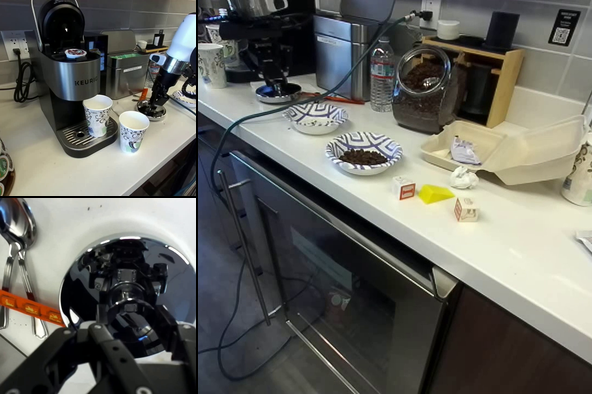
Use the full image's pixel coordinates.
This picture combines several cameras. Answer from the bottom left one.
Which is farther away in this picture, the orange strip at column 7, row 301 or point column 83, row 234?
orange strip at column 7, row 301

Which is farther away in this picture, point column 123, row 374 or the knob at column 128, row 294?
knob at column 128, row 294

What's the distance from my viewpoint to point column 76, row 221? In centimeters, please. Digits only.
17.7

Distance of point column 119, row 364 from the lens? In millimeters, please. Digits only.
86

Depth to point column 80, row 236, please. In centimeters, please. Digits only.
18.3

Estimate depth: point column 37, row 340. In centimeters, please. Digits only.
25.6

